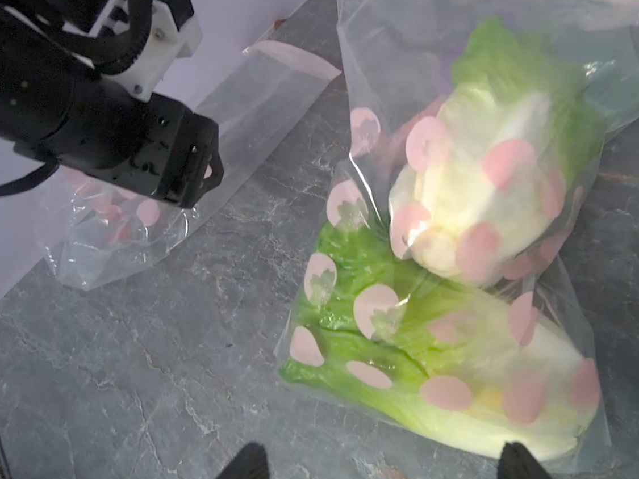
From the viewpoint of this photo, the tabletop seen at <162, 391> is 0.360 metres away.
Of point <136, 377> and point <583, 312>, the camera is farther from point <136, 377>.
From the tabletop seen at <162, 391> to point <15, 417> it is 0.168 metres.
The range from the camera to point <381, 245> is 0.192 metres.
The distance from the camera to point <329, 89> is 0.442 metres.
